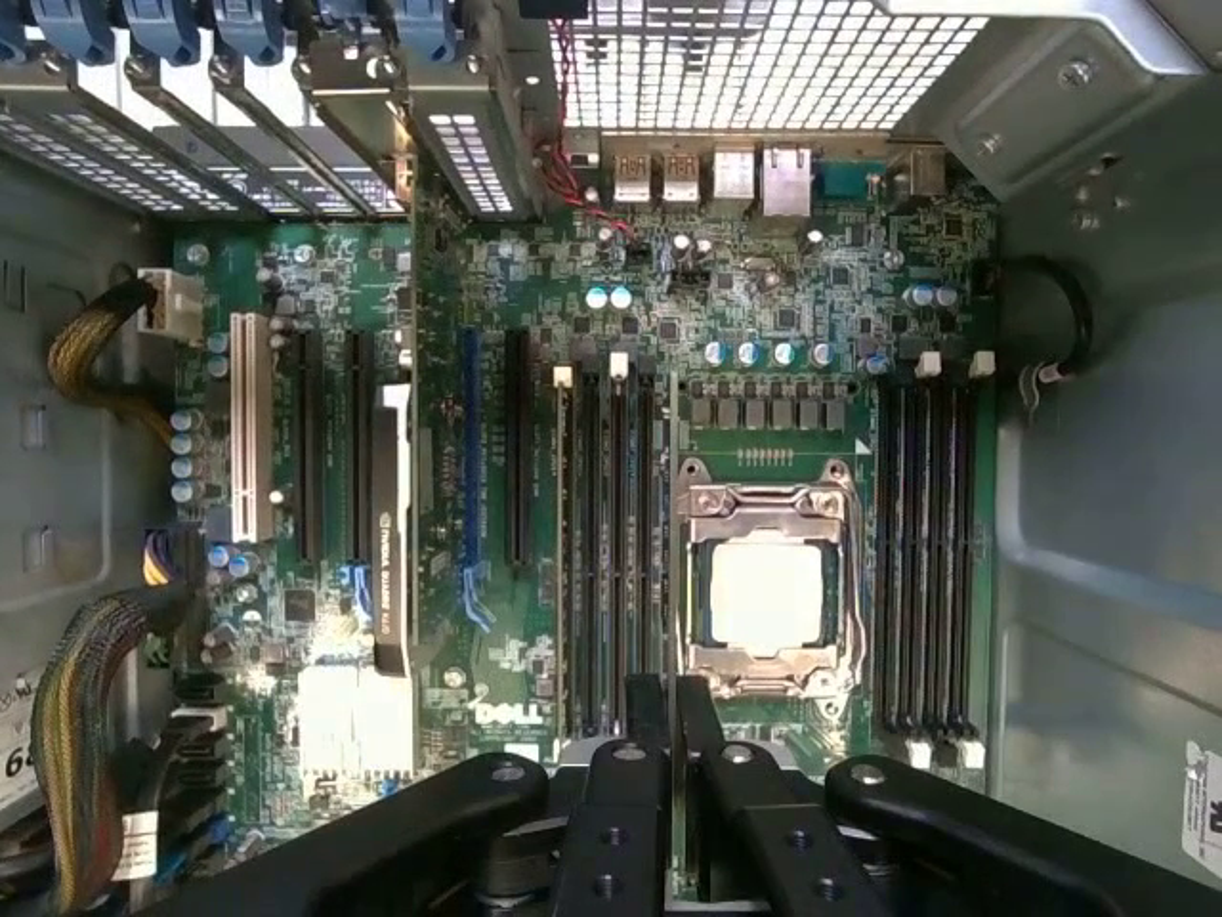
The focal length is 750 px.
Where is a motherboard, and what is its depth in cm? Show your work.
Location: (503, 469)
Edge pixels: (179, 517), (989, 495)
Apparent size = sqrt((989 - 179)**2 + (517 - 495)**2) = 810 px
Actual size ~ 31.8 cm
Distance from the camera = focal length * actual size / apparent size = 750 * 31.8 / 810 = 29.4 cm
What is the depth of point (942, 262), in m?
0.292
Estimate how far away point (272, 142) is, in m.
0.217
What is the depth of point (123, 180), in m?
0.245
